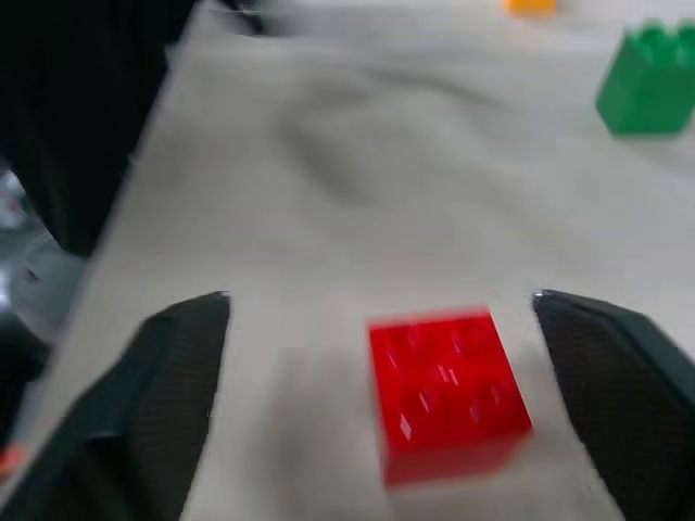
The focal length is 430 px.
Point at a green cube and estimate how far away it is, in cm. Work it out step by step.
Position in the image: (647, 91)
Edge pixels: (645, 26), (645, 132)
Size in the image = 132 - 26 = 106 px
Real size: about 4.6 cm
Distance = focal length * real size / size in the image = 430 * 4.6 / 106 = 18.7 cm
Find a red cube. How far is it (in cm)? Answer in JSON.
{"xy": [454, 418], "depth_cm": 9.5}
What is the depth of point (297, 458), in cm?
11.1
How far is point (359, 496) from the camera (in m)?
0.109
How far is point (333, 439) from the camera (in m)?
0.116
